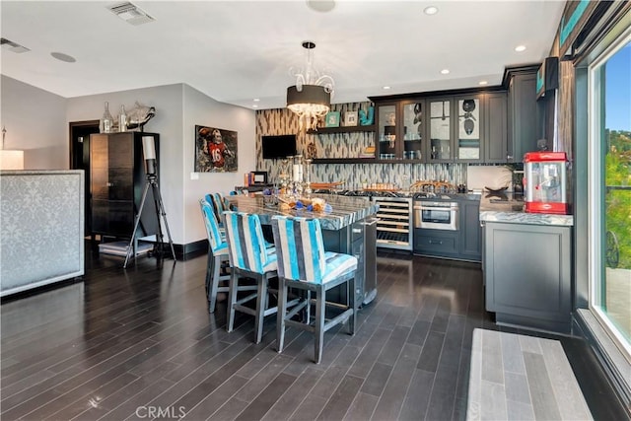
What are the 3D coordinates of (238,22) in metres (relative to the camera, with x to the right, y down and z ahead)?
(-0.80, -1.95, 3.74)

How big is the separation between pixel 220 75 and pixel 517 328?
4.84 metres

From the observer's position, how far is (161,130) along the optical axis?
5945 mm

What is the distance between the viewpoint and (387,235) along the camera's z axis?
19.3 ft

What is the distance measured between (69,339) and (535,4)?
4788 millimetres

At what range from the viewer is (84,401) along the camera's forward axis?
2.08 meters

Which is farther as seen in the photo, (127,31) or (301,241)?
(127,31)

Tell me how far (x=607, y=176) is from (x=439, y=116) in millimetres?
3533

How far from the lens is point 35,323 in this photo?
3178mm

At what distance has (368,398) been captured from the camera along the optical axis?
83.0 inches

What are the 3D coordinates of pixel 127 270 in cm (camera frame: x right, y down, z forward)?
(-256, 82, 493)

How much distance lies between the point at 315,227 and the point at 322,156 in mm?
4773

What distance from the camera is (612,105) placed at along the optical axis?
7.78 ft

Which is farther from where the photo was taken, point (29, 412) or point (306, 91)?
point (306, 91)

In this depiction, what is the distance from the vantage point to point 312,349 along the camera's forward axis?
8.87 feet

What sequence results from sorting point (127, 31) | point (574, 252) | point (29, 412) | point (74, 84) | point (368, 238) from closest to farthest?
1. point (29, 412)
2. point (574, 252)
3. point (368, 238)
4. point (127, 31)
5. point (74, 84)

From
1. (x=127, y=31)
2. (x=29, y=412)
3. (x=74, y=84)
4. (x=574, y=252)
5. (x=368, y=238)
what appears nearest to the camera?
(x=29, y=412)

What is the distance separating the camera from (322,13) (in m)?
3.46

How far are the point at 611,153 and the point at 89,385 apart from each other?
3670mm

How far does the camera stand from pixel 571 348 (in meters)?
2.66

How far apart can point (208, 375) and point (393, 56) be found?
12.9 ft

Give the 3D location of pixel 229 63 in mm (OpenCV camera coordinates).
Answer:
(-1156, -1969, 4848)

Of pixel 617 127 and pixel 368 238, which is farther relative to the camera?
pixel 368 238
